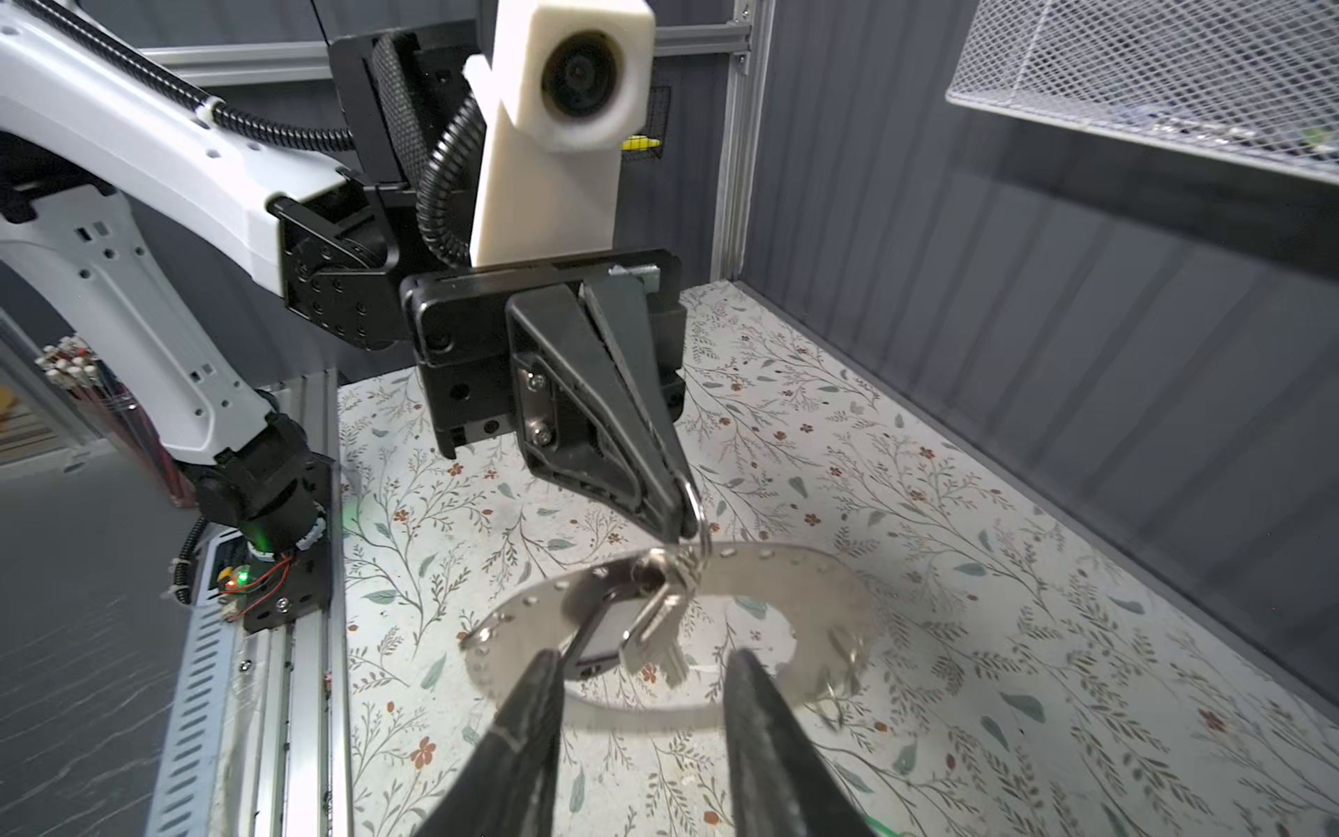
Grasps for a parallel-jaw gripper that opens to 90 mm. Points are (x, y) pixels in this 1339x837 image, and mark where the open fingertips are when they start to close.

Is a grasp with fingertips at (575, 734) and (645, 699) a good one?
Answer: No

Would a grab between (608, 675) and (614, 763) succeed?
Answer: Yes

